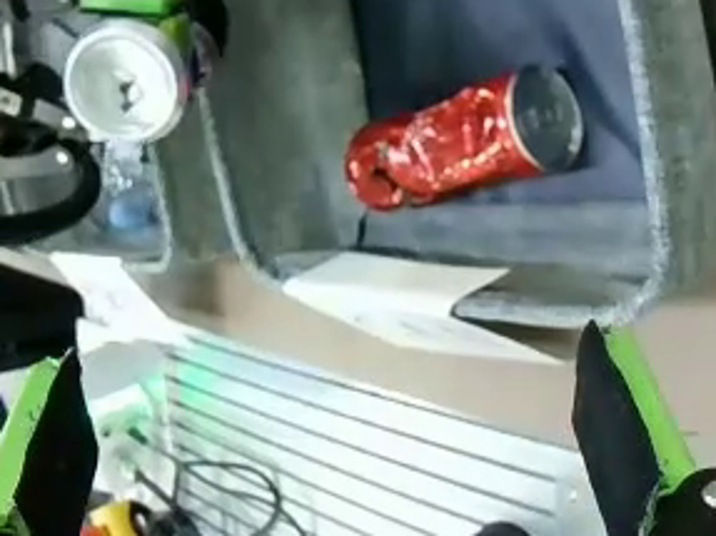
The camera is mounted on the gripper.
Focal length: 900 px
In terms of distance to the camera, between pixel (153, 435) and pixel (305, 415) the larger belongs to pixel (153, 435).
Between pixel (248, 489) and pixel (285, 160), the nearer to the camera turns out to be pixel (285, 160).
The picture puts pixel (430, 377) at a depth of 55.6 cm.
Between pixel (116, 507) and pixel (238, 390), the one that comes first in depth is pixel (238, 390).
